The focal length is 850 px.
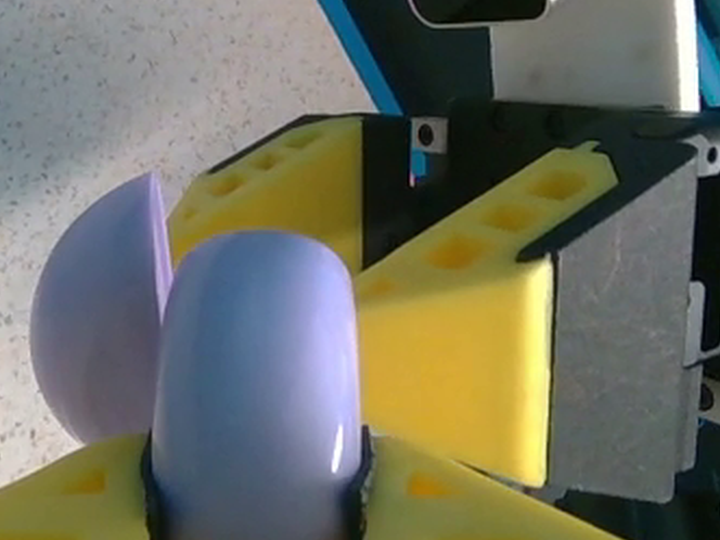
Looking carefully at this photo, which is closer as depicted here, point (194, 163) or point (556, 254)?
point (556, 254)

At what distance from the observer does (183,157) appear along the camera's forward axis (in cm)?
41.0

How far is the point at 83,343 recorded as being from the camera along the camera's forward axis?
11.2cm

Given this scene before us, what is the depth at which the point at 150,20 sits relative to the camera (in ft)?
1.383

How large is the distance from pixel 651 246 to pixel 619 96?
6.6cm

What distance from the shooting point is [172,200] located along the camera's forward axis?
392mm

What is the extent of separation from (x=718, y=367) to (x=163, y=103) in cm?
30.3

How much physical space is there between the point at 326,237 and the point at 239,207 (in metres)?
0.024

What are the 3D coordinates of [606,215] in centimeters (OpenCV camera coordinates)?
(3.6, -0.8, 13.2)

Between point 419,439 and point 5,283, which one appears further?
point 5,283

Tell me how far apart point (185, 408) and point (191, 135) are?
0.364 m

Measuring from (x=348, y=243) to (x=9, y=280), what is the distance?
0.515ft

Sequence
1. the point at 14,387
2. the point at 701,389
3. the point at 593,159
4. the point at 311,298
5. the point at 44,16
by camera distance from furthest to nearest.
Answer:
the point at 44,16 > the point at 14,387 > the point at 701,389 > the point at 593,159 > the point at 311,298

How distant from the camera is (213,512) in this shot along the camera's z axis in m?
0.075

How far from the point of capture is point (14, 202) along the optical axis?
1.012ft

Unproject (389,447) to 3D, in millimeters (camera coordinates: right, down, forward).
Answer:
(3, 18, 88)

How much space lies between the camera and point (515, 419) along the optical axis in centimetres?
12.9

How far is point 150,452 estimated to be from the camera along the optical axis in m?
0.084

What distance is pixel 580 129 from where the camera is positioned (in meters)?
0.176

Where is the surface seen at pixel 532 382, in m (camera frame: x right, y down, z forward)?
(0.024, 0.016, 0.127)

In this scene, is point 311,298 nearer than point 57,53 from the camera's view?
Yes

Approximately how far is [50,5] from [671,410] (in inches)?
12.48

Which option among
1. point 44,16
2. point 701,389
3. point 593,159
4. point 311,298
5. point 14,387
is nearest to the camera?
point 311,298
